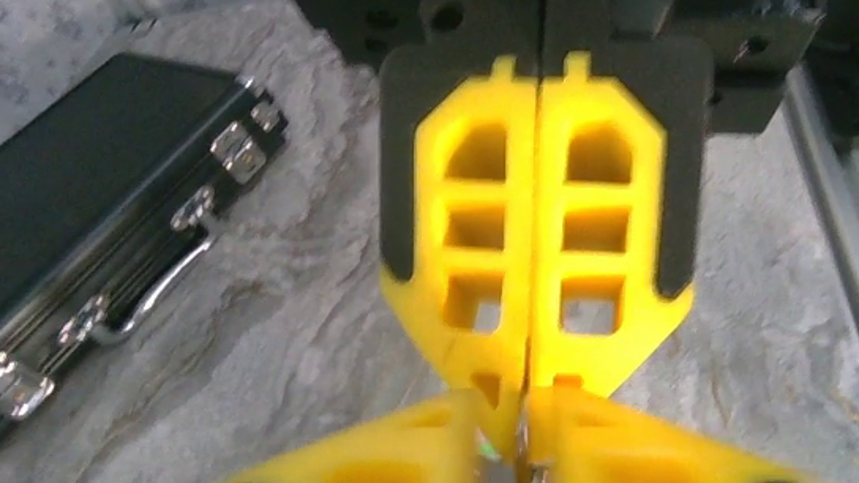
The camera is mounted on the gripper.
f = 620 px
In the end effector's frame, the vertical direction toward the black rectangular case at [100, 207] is down.
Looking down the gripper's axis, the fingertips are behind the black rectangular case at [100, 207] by 28cm.
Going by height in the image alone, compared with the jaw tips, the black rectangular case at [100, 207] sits higher.
